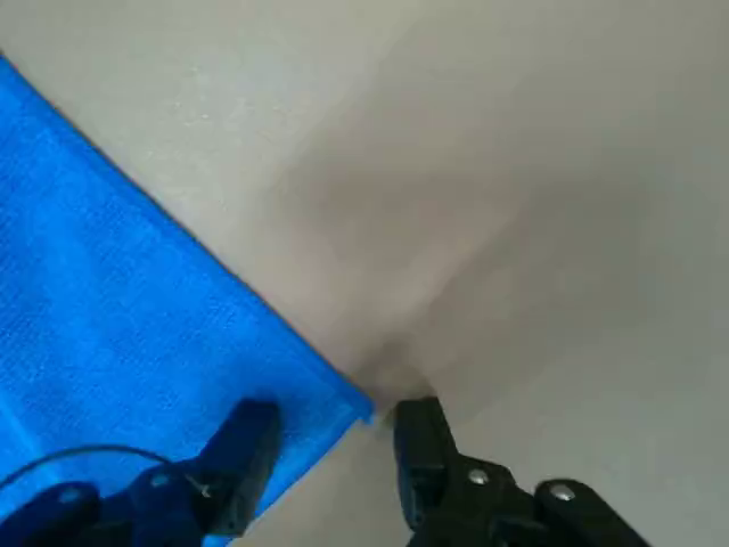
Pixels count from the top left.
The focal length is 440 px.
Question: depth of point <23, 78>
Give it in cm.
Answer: In camera coordinates, point <23, 78> has a depth of 13.3 cm.

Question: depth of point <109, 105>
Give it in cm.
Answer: In camera coordinates, point <109, 105> has a depth of 13.6 cm.

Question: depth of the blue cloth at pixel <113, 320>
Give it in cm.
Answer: In camera coordinates, the blue cloth at pixel <113, 320> has a depth of 15.3 cm.

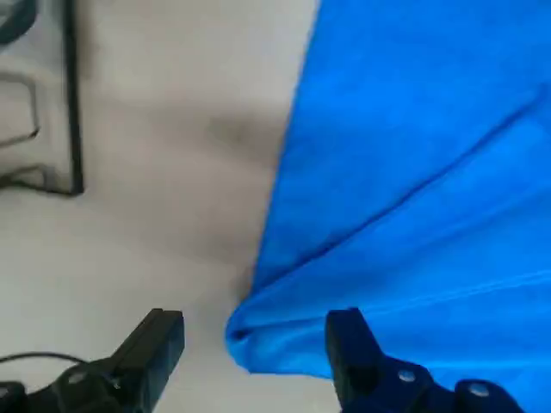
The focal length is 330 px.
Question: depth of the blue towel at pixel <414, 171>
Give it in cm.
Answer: In camera coordinates, the blue towel at pixel <414, 171> has a depth of 24.6 cm.

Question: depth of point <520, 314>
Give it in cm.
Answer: In camera coordinates, point <520, 314> has a depth of 28.0 cm.

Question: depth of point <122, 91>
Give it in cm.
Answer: In camera coordinates, point <122, 91> has a depth of 24.8 cm.

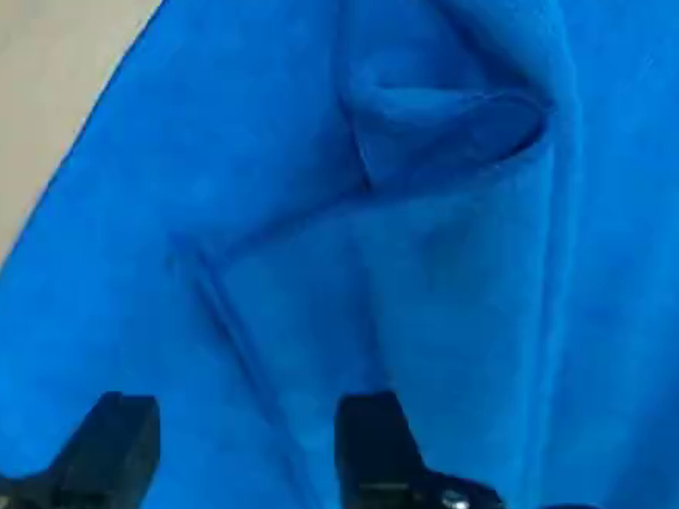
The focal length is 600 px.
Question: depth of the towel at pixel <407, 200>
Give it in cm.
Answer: In camera coordinates, the towel at pixel <407, 200> has a depth of 20.0 cm.

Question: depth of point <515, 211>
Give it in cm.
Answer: In camera coordinates, point <515, 211> has a depth of 18.7 cm.

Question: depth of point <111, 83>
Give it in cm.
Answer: In camera coordinates, point <111, 83> has a depth of 19.6 cm.

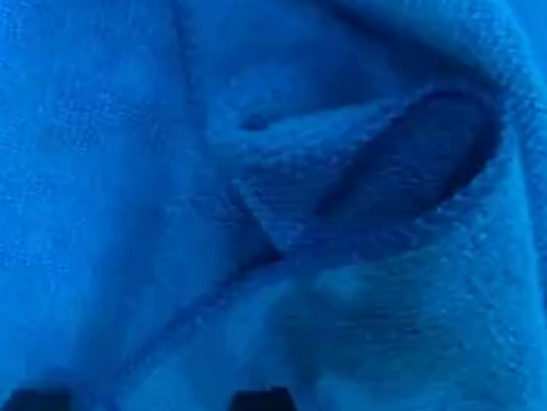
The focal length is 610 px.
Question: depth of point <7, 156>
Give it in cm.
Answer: In camera coordinates, point <7, 156> has a depth of 15.0 cm.

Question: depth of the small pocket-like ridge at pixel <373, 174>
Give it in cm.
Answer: In camera coordinates, the small pocket-like ridge at pixel <373, 174> has a depth of 14.7 cm.

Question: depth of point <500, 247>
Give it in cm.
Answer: In camera coordinates, point <500, 247> has a depth of 13.2 cm.

